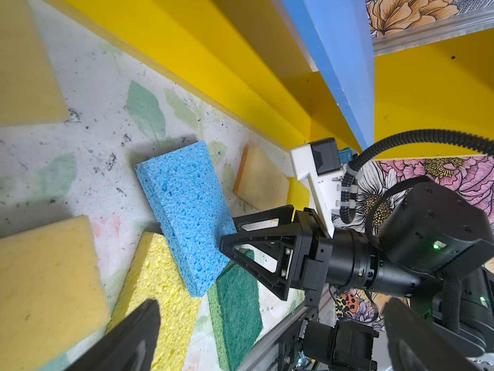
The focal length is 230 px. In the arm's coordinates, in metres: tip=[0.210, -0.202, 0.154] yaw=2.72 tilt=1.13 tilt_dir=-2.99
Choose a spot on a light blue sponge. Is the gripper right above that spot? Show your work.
Light blue sponge: pixel (177, 177)
Going straight down, the gripper lands at: (106, 269)
Offset right in the image ≈ 0.053 m
Offset up in the image ≈ 0.061 m
Image right, in the arm's axes = (cos(yaw), sin(yaw)) = (cos(2.72), sin(2.72)) = (-0.912, 0.409)
Image up, in the arm's axes = (-sin(yaw), cos(yaw)) = (-0.409, -0.912)
Move = offset right × image right + offset up × image up = 0.053 × (-0.912, 0.409) + 0.061 × (-0.409, -0.912) = (-0.073, -0.034) m
Goal = tip + move = (0.210, -0.202) + (-0.073, -0.034) = (0.137, -0.236) m
Length of the move = √((-0.073)² + (-0.034)²) = 0.081 m
Lined up (within 0.02 m)? 0.081 ≥ 0.02, so no
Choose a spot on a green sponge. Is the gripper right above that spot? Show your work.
Green sponge: pixel (234, 289)
Going straight down, the gripper lands at: (106, 269)
Offset right in the image ≈ 0.138 m
Offset up in the image ≈ -0.058 m
Image right, in the arm's axes = (cos(yaw), sin(yaw)) = (cos(2.72), sin(2.72)) = (-0.912, 0.409)
Image up, in the arm's axes = (-sin(yaw), cos(yaw)) = (-0.409, -0.912)
Move = offset right × image right + offset up × image up = 0.138 × (-0.912, 0.409) + (-0.058) × (-0.409, -0.912) = (-0.102, 0.109) m
Goal = tip + move = (0.210, -0.202) + (-0.102, 0.109) = (0.108, -0.093) m
Length of the move = √((-0.102)² + 0.109²) = 0.149 m
Lined up (within 0.02 m)? 0.149 ≥ 0.02, so no
